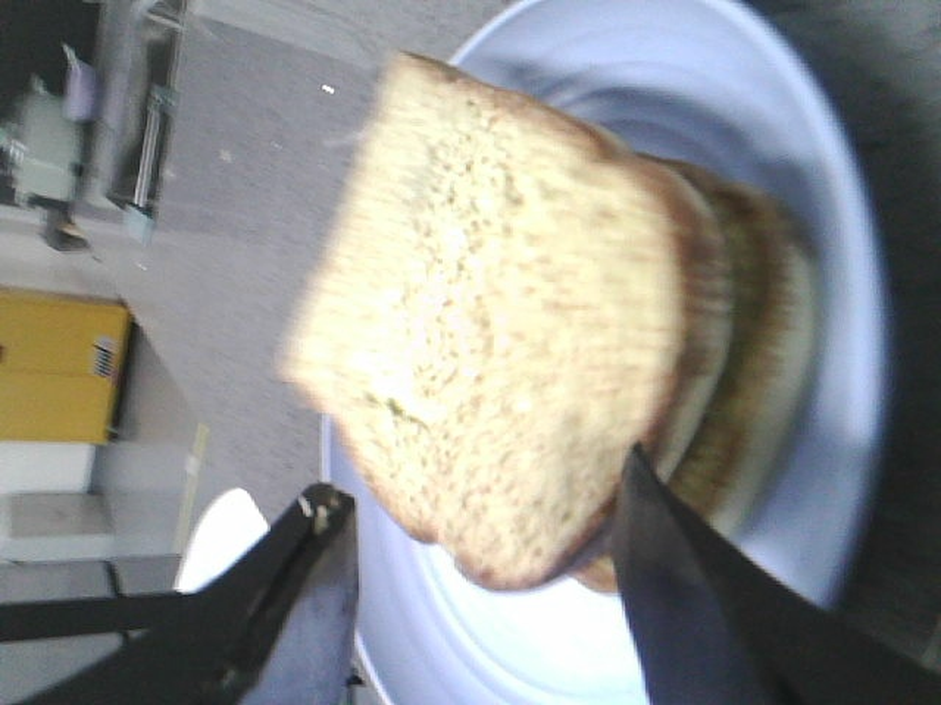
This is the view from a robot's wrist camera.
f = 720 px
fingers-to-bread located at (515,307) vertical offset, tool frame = up by 0.8 inches
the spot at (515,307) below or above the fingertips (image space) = above
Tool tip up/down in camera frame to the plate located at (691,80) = up
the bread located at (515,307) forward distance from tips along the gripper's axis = 2.1 inches
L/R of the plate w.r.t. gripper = right
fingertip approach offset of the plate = 3.4 inches
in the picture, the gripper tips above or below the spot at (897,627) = above
